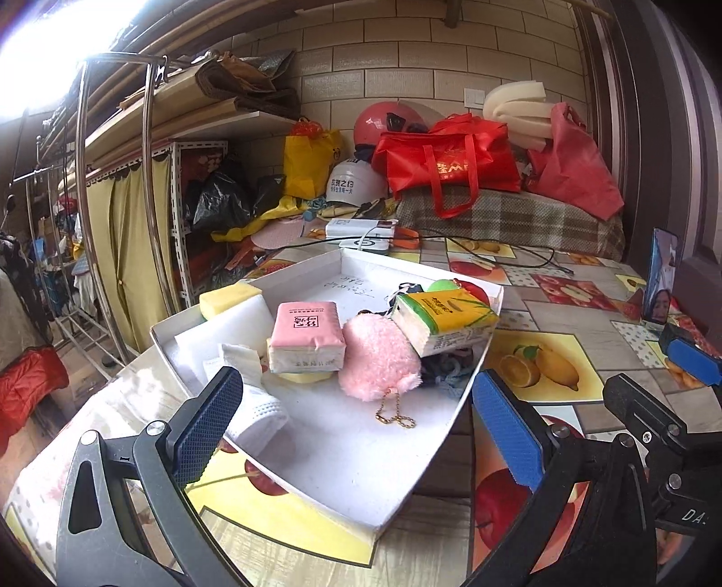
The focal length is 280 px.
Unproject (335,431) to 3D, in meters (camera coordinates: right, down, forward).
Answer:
(-0.015, 0.093, 0.174)

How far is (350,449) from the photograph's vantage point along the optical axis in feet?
0.528

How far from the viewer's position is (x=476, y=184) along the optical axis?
1.995 ft

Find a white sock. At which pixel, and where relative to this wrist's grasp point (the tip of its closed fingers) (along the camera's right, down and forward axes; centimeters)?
(257,412), offset (-5.9, 3.4, 1.6)

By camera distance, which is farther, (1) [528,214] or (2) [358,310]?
(1) [528,214]

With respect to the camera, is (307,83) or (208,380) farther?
(307,83)

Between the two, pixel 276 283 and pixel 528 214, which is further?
pixel 528 214

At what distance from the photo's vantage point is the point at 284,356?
17.4 cm

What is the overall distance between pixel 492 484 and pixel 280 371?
16.2cm

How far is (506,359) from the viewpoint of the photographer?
24.5 centimetres

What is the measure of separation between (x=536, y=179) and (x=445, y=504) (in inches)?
34.74

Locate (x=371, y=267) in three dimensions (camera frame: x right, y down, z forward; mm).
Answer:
(20, -41, 401)

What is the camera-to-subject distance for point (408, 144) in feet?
2.212

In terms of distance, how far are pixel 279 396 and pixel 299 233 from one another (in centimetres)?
67.4

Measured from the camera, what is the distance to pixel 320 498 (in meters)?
0.129

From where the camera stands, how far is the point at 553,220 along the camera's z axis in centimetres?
61.0

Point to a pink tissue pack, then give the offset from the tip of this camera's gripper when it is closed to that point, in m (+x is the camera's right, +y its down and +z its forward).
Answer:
[307,336], offset (-0.033, -0.008, 0.049)

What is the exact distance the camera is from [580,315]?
31.1cm

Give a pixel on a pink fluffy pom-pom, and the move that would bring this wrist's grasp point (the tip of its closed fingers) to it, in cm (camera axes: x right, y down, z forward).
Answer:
(379, 359), offset (1.5, 0.9, 5.7)

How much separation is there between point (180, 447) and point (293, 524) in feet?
0.340

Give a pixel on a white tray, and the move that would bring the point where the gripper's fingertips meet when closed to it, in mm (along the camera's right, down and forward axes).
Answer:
(361,492), offset (2, 80, 2)

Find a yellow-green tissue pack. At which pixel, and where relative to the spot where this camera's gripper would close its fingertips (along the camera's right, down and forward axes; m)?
(444,316), offset (0.062, -0.020, 0.060)

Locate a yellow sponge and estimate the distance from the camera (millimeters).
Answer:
(228,298), 242 millimeters
